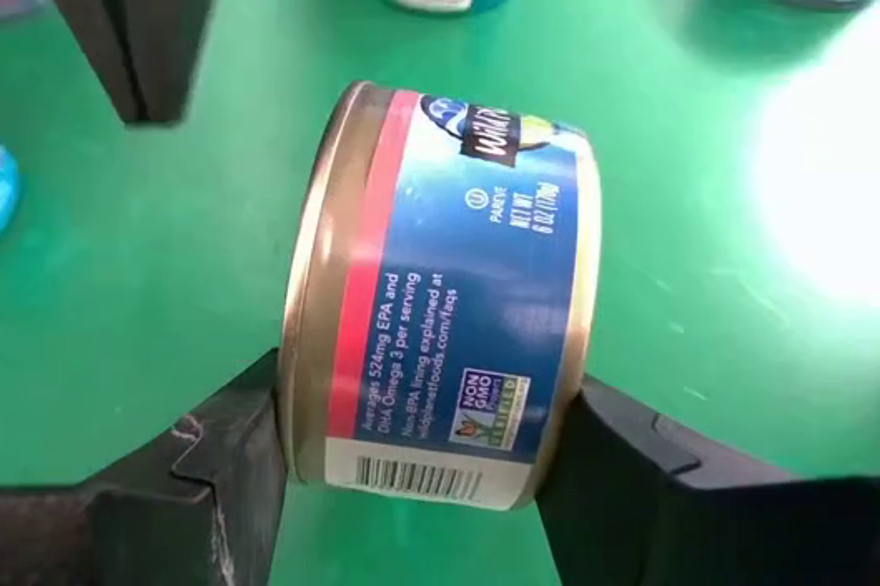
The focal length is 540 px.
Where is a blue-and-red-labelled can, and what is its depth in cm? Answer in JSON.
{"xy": [448, 250], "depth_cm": 7.8}
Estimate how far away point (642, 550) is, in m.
0.064
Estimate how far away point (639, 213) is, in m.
0.215
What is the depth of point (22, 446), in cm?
16.9
